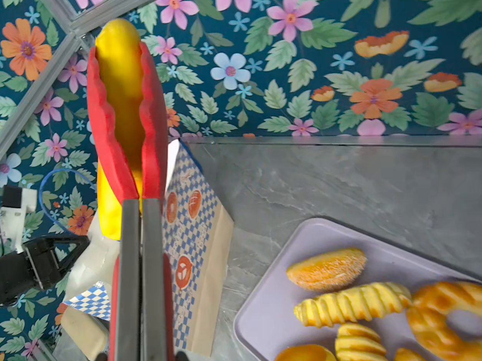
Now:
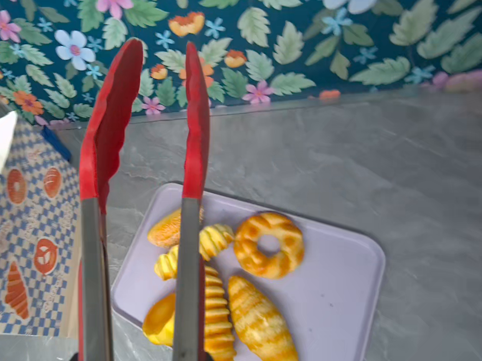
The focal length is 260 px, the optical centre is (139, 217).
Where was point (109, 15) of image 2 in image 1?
[280, 38]
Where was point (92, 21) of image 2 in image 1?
[259, 44]
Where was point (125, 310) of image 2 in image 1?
[249, 342]
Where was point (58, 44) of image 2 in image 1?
[215, 66]
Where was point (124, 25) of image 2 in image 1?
[295, 47]
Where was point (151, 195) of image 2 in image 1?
[292, 227]
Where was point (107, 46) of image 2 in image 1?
[267, 68]
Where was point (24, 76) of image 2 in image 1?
[171, 93]
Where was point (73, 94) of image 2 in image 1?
[215, 110]
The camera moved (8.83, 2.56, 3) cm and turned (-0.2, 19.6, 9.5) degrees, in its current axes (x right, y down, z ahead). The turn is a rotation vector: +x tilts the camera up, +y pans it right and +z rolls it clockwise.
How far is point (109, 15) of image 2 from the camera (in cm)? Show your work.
In image 1: (280, 38)
Lens distortion: small, but non-square pixels can throw off triangulation
Depth: about 48.7 cm
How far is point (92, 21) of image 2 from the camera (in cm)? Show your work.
In image 1: (259, 44)
Lens distortion: small, but non-square pixels can throw off triangulation
Depth: about 50.4 cm
